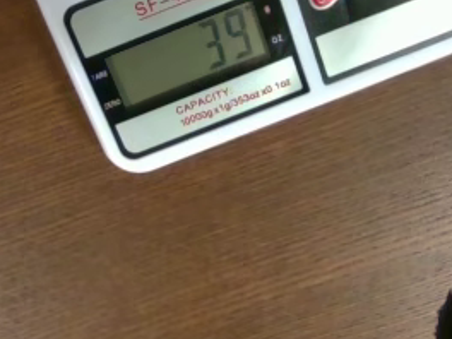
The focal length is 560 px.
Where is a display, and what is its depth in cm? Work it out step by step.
Position in the image: (216, 43)
Edge pixels: (113, 81), (258, 29)
Apparent size = √((258 - 113)² + (81 - 29)²) = 154 px
Physical size ≈ 5.2 cm
Distance from the camera = focal length × physical size / apparent size = 560 × 5.2 / 154 = 18.9 cm
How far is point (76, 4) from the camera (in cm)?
17.9
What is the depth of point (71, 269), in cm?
21.6
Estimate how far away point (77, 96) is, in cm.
20.7
